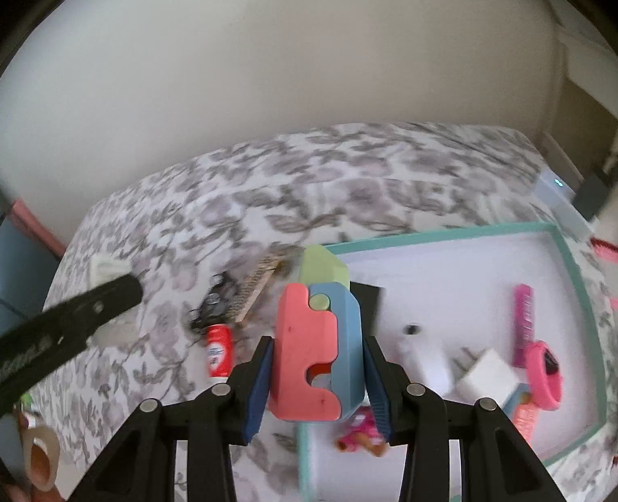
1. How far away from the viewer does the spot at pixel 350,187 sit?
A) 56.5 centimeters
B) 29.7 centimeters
B
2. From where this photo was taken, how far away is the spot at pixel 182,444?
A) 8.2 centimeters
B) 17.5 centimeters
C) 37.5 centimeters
B
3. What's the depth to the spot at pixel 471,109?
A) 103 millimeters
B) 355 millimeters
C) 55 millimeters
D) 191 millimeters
B
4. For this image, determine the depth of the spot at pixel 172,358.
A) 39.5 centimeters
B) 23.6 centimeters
B
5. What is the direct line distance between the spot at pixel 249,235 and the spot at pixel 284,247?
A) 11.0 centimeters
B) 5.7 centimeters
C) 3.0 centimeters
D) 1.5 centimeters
B
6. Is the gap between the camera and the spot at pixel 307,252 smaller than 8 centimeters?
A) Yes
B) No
B
